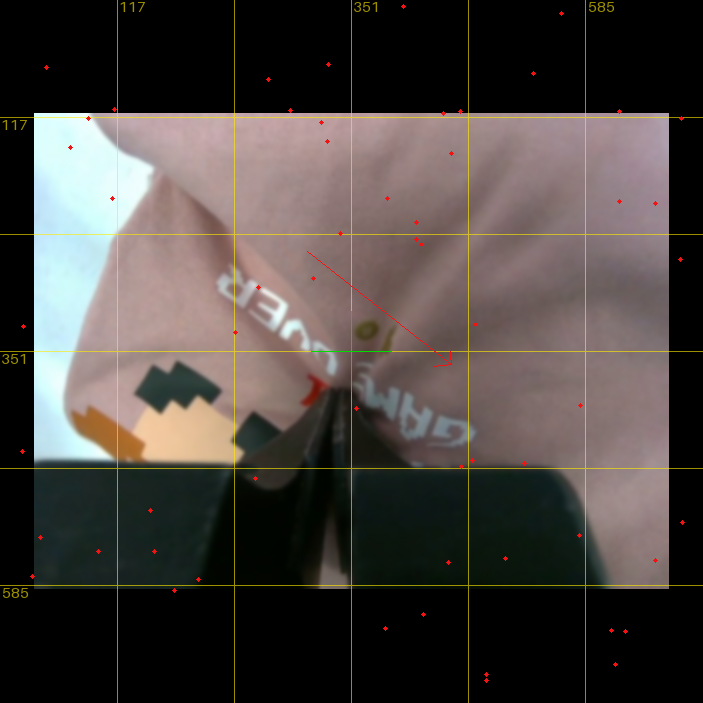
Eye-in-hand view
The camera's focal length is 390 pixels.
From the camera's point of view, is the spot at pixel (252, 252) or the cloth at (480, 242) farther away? the spot at pixel (252, 252)
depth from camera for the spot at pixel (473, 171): 4.1 in
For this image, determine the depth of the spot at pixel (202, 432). 5.8 in
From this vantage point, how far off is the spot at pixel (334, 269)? 4.8 in
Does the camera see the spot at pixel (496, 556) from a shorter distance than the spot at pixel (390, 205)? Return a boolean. true
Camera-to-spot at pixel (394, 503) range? 1.3 in
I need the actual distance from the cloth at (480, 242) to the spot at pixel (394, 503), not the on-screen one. 3.7 in
